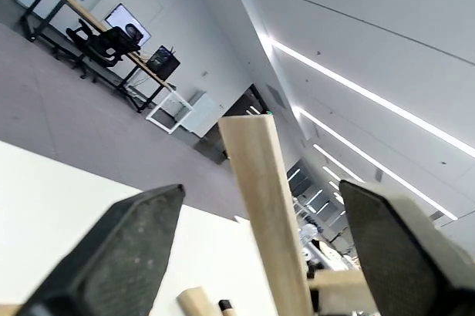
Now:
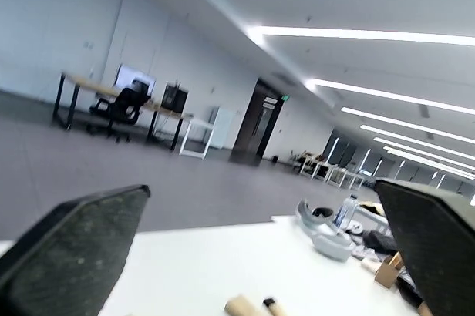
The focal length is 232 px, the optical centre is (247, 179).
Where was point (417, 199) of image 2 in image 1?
on the gripper
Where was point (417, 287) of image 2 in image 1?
on the gripper
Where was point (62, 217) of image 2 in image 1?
on the gripper
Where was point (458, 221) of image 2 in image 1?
on the gripper
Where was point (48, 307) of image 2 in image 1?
on the gripper
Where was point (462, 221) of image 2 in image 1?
on the gripper
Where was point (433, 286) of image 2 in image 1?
on the gripper
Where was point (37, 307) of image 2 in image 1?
on the gripper
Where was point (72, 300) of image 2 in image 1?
on the gripper
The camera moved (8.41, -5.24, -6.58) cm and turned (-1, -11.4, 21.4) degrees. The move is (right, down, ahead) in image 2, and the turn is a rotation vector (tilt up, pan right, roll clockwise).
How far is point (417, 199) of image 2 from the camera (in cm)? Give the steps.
In image 1: it moves with the camera, so can't triangulate
Depth ≈ 7.0 cm
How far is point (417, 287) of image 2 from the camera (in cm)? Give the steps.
In image 1: it moves with the camera, so can't triangulate
Depth ≈ 7.0 cm
